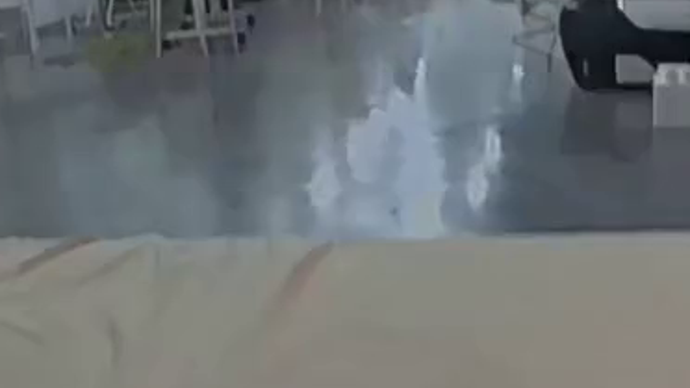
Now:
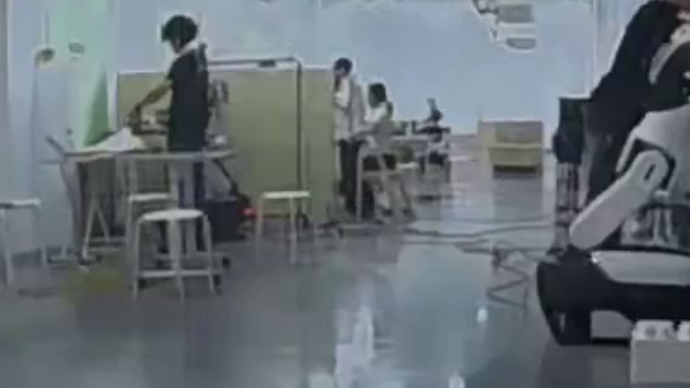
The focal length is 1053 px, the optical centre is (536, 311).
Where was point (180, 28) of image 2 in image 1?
out of view
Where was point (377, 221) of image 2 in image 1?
out of view
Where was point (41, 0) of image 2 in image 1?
out of view
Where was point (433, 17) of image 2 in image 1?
out of view
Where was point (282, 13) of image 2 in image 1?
out of view
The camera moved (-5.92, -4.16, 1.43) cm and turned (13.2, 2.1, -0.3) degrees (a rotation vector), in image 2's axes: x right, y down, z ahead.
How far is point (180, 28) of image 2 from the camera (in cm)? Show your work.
Same point in image 1: out of view, so can't triangulate
Estimated depth ~ 673.0 cm
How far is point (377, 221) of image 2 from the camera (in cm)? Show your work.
Same point in image 1: out of view, so can't triangulate
Estimated depth ~ 693.5 cm
